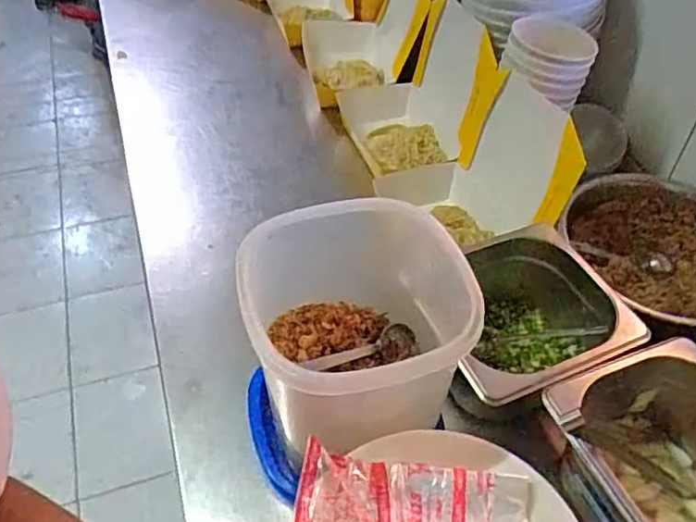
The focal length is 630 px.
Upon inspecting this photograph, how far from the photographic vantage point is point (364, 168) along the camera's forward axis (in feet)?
2.724

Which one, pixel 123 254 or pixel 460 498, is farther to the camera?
pixel 123 254

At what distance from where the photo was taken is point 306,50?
1.092 meters

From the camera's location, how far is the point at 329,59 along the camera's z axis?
107.6 cm

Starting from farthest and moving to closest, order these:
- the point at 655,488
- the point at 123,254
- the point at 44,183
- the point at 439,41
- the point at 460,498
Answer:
the point at 44,183, the point at 123,254, the point at 439,41, the point at 655,488, the point at 460,498

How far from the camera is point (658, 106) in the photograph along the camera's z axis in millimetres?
759

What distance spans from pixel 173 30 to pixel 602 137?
738 mm

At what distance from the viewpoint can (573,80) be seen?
0.646 metres

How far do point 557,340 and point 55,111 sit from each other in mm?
2327

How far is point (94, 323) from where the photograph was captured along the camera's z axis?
68.56 inches

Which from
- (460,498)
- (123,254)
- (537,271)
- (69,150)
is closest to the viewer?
(460,498)

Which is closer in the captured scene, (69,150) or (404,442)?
(404,442)

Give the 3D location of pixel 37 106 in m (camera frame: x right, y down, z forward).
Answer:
(-1.179, -0.586, 2.460)

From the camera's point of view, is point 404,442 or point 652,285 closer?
point 404,442

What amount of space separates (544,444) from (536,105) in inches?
14.04

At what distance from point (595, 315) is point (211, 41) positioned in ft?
2.479

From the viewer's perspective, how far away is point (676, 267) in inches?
26.14

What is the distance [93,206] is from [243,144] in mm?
1349

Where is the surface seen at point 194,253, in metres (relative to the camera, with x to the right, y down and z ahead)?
(-0.185, -0.010, 0.775)

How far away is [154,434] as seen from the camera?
1.511 meters

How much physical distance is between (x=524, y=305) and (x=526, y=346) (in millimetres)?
45

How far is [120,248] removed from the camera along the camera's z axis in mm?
1915

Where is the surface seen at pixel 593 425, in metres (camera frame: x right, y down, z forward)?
(0.230, 0.153, 0.577)
